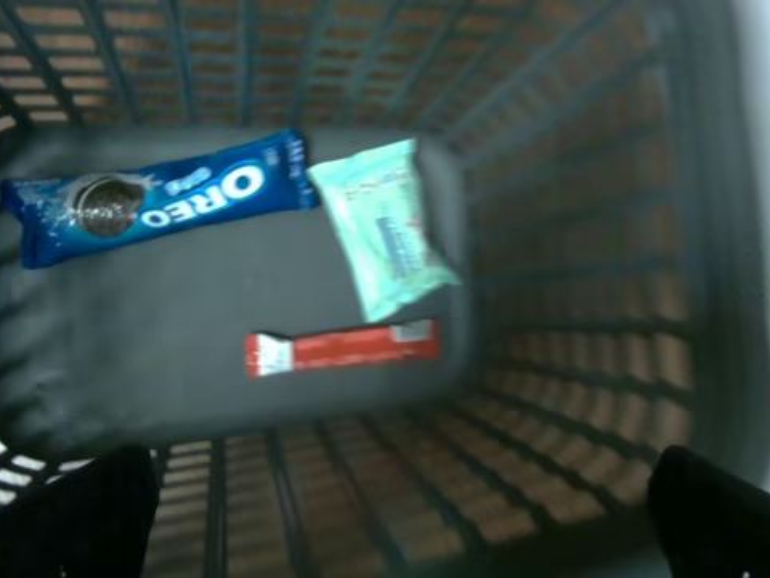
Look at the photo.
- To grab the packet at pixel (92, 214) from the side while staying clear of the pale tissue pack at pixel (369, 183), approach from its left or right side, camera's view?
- Left.
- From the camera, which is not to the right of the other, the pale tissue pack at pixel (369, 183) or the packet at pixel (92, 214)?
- The packet.
